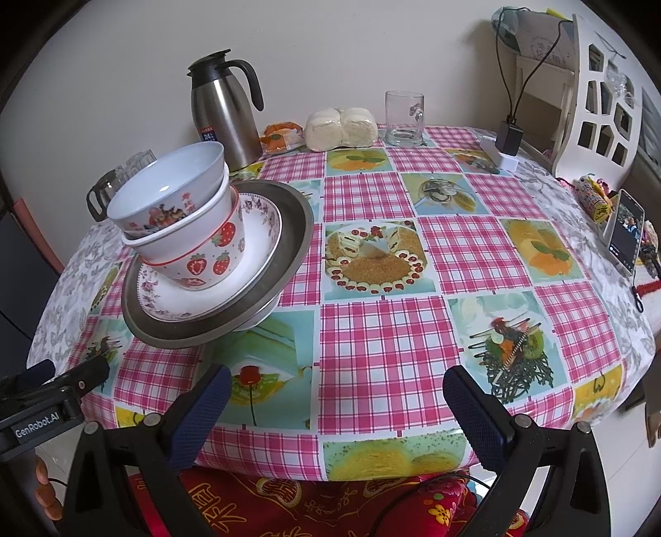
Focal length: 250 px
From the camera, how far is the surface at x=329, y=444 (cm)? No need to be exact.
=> 17
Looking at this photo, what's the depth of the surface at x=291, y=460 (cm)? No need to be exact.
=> 16
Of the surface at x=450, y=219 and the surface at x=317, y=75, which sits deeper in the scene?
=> surface at x=317, y=75
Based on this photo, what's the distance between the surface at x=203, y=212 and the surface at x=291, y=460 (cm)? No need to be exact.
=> 20
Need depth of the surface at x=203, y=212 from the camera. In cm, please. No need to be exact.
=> 16
